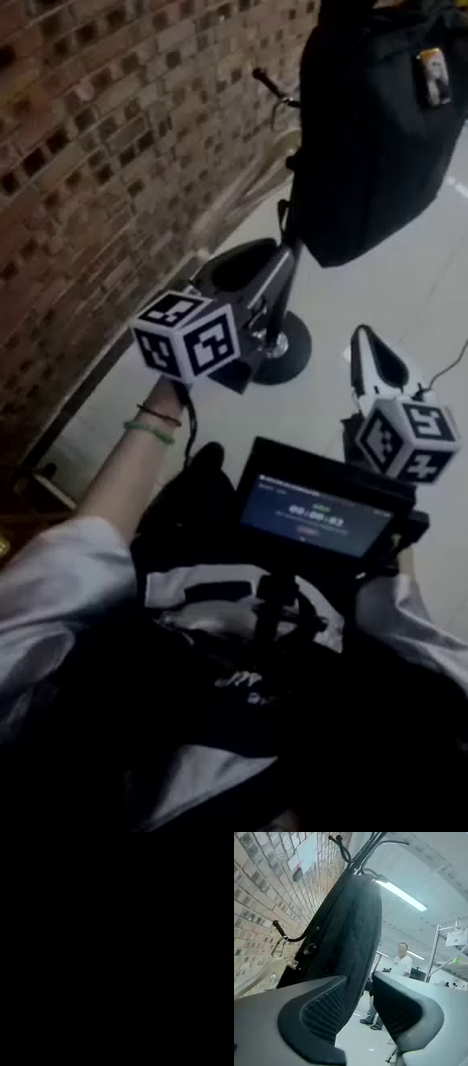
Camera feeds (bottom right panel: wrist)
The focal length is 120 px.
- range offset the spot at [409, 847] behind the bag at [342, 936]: 94.3 centimeters
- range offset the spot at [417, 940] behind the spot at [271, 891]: 338.6 centimeters
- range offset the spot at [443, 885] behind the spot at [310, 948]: 125.1 centimeters
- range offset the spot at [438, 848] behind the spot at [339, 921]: 71.2 centimeters
